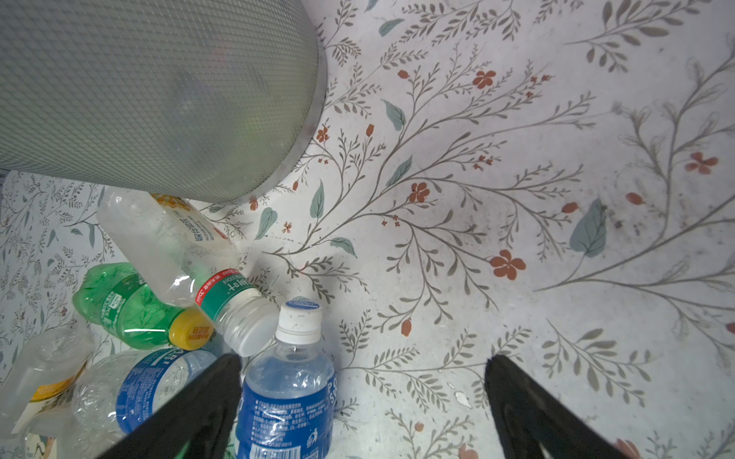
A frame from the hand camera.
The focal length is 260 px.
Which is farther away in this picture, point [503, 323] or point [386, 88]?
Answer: Point [386, 88].
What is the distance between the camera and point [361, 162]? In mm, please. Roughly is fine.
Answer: Approx. 220 mm.
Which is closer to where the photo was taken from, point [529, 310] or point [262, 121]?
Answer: Point [529, 310].
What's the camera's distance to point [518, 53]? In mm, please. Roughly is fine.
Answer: Approx. 183 mm.
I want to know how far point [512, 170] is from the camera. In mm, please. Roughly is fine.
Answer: Approx. 175 mm.
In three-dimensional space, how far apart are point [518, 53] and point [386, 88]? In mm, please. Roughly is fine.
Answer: Approx. 99 mm.
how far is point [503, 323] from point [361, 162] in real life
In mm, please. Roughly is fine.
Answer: Approx. 153 mm.
